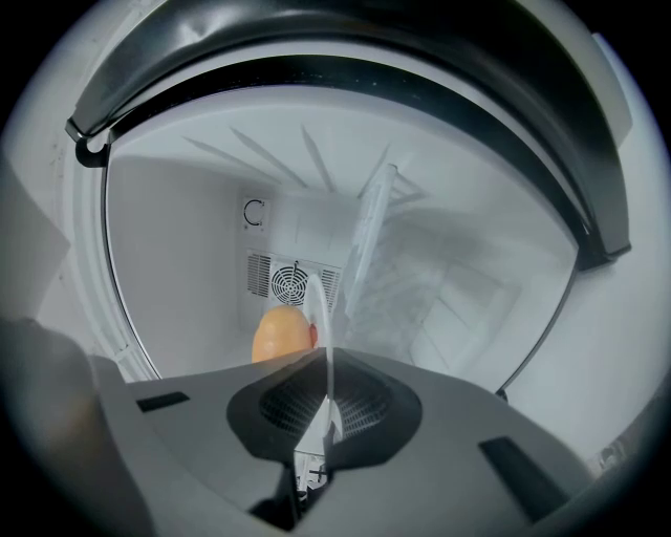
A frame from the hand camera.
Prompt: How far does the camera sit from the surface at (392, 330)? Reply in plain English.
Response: In this image, the depth of the surface at (392, 330) is roughly 31.6 cm.

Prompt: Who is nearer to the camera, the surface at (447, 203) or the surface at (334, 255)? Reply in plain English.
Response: Of the surface at (447, 203) and the surface at (334, 255), the shallower in depth is the surface at (447, 203).

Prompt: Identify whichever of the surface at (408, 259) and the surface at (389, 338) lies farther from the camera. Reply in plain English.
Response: As for the surface at (408, 259) and the surface at (389, 338), the farther away is the surface at (389, 338).

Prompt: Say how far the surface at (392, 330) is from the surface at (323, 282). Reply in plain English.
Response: From the surface at (392, 330) to the surface at (323, 282) it is 18.2 cm.

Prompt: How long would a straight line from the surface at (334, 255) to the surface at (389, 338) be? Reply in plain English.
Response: Taking depth into account, the surface at (334, 255) and the surface at (389, 338) are 21.8 cm apart.

